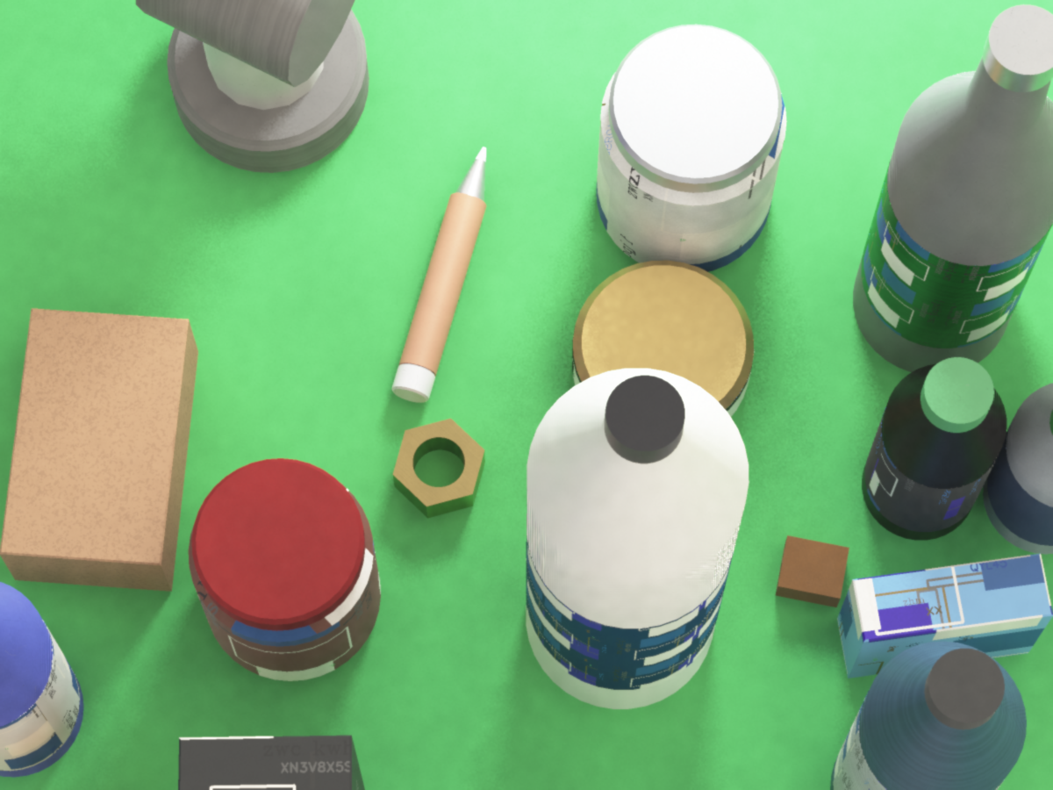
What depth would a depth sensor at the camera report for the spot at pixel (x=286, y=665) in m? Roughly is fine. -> 1.4 m
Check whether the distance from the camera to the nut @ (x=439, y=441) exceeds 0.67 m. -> yes
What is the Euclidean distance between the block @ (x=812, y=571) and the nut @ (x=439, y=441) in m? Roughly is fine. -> 0.2 m
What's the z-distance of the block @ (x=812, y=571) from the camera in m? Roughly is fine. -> 1.5 m
